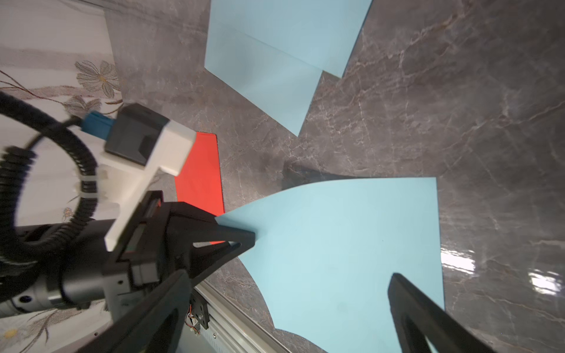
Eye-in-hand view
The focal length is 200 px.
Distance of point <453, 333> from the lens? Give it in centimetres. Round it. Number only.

6

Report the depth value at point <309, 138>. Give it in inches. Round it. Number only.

8

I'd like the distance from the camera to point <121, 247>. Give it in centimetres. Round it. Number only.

14

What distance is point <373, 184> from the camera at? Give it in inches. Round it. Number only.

6

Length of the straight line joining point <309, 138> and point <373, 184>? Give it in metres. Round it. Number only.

0.07

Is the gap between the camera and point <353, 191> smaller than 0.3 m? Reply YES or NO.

YES

